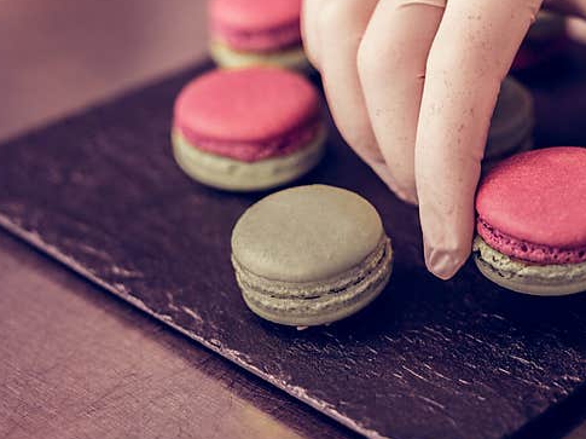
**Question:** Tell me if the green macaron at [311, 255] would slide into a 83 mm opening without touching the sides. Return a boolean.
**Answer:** True

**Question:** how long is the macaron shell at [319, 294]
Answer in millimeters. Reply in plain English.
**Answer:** At its longest, the macaron shell at [319, 294] measures roughly 40 mm.

